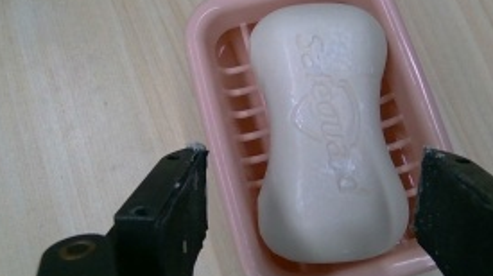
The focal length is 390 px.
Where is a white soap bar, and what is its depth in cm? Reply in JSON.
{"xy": [327, 135], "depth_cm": 12.6}
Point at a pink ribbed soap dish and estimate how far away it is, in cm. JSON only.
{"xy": [210, 38], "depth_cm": 15.2}
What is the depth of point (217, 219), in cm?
16.8
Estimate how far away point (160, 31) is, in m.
0.19
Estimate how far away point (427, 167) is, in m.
0.10
